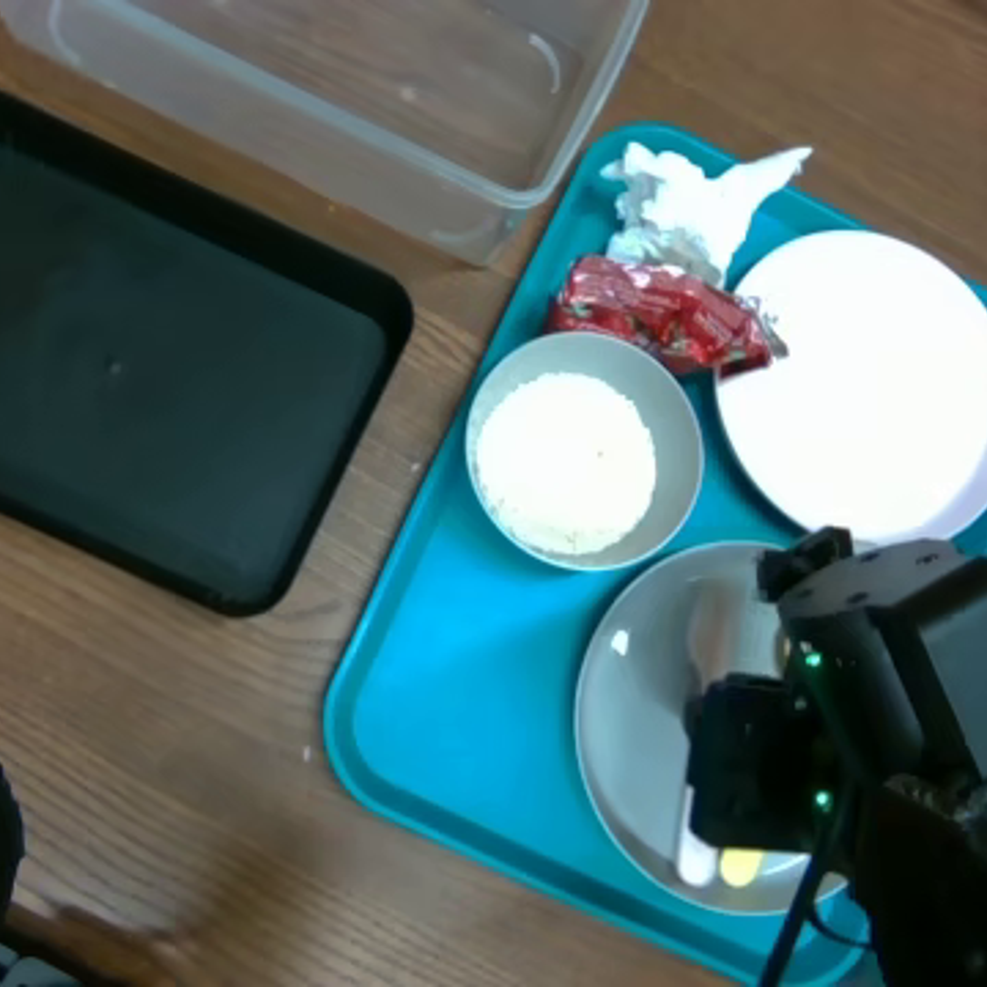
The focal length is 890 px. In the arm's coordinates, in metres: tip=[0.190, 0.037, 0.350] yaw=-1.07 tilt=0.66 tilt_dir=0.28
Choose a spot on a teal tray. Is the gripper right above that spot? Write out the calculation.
Teal tray: at (448, 711)
Going straight down, the gripper lands at: (315, 694)
Gap right in the picture ≈ 0.066 m
Gap up in the picture ≈ -0.008 m
Picture right, in the arm's axes = (cos(yaw), sin(yaw)) = (cos(-1.07), sin(-1.07)) = (0.480, -0.877)
Picture up, in the arm's axes = (-sin(yaw), cos(yaw)) = (0.877, 0.480)
Move = gap right * picture right + gap up * picture up = 0.066 * (0.480, -0.877) + (-0.008) * (0.877, 0.480) = (0.025, -0.062) m
New position = tip + move = (0.190, 0.037) + (0.025, -0.062) = (0.215, -0.025) m
Distance to move = sqrt(0.025^2 + (-0.062)^2) = 0.067 m
Lined up (within 0.02 m)? 0.067 >= 0.02, so no
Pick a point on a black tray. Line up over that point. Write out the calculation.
Black tray: at (50, 327)
Going straight down, the gripper lands at: (315, 694)
Gap right in the picture ≈ -0.142 m
Gap up in the picture ≈ 0.184 m
Picture right, in the arm's axes = (cos(yaw), sin(yaw)) = (cos(-1.07), sin(-1.07)) = (0.480, -0.877)
Picture up, in the arm's axes = (-sin(yaw), cos(yaw)) = (0.877, 0.480)
Move = gap right * picture right + gap up * picture up = -0.142 * (0.480, -0.877) + 0.184 * (0.877, 0.480) = (0.093, 0.213) m
New position = tip + move = (0.190, 0.037) + (0.093, 0.213) = (0.283, 0.250) m
Distance to move = sqrt(0.093^2 + 0.213^2) = 0.232 m
Lined up already (within 0.02 m)? 0.232 >= 0.02, so no
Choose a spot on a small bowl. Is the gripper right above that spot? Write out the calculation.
Small bowl: at (588, 355)
Going straight down, the gripper lands at: (315, 694)
Gap right in the picture ≈ 0.132 m
Gap up in the picture ≈ 0.173 m
Picture right, in the arm's axes = (cos(yaw), sin(yaw)) = (cos(-1.07), sin(-1.07)) = (0.480, -0.877)
Picture up, in the arm's axes = (-sin(yaw), cos(yaw)) = (0.877, 0.480)
Move = gap right * picture right + gap up * picture up = 0.132 * (0.480, -0.877) + 0.173 * (0.877, 0.480) = (0.215, -0.033) m
New position = tip + move = (0.190, 0.037) + (0.215, -0.033) = (0.405, 0.004) m
Distance to move = sqrt(0.215^2 + (-0.033)^2) = 0.218 m
Lined up (within 0.02 m)? 0.218 >= 0.02, so no
